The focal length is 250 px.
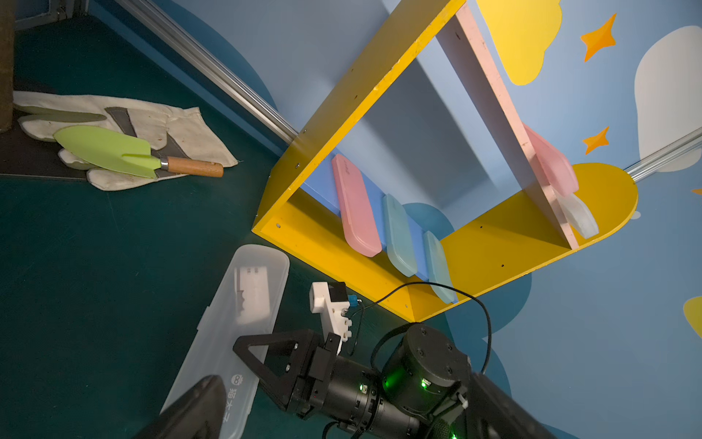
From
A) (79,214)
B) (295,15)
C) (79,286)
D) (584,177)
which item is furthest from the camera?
(584,177)

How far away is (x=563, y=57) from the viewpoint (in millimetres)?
525

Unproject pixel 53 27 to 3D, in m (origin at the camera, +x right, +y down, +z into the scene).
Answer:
(-0.438, -0.298, 0.370)

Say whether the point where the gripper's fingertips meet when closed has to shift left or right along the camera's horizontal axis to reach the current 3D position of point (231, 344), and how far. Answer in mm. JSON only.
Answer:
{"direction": "left", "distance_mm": 120}

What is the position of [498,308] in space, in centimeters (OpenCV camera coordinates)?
(52.2, 22.4, 84.1)

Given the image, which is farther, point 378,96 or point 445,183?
point 445,183

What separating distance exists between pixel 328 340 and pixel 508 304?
2.638ft

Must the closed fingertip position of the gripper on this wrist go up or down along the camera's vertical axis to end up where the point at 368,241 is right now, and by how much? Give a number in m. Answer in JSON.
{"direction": "up", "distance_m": 0.046}

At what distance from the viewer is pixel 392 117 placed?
1.952ft

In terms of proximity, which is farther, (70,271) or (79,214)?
(79,214)

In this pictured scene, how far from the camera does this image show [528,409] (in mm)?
686

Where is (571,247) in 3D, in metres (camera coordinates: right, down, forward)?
(0.455, 0.014, 0.496)

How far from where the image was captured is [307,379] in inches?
9.26

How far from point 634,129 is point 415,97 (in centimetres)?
59.5

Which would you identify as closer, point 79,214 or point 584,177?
point 79,214

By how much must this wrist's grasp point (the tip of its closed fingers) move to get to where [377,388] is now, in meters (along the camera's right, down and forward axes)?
(0.031, 0.092, 0.155)

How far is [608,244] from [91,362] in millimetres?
1101

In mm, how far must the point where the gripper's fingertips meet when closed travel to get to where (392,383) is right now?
169

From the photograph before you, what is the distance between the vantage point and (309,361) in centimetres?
24.6

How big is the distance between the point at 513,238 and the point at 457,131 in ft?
0.93

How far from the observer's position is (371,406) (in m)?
0.24

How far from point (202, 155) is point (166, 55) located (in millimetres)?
223

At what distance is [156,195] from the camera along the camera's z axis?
354 mm

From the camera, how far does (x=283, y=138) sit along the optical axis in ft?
1.82

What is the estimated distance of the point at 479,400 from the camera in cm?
7.9

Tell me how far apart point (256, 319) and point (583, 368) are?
33.06 inches

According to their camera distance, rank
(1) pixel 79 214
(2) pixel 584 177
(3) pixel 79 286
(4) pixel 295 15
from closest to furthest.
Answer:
(3) pixel 79 286, (1) pixel 79 214, (4) pixel 295 15, (2) pixel 584 177
